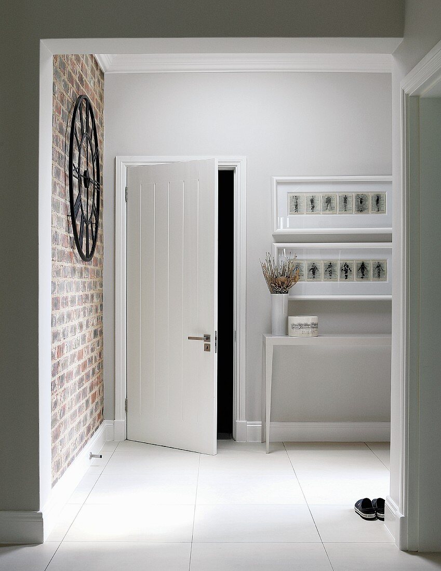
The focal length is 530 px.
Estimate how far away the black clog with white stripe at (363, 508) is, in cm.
274.2
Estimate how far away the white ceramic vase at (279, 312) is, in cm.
394.9
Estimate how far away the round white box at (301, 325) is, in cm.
387.7
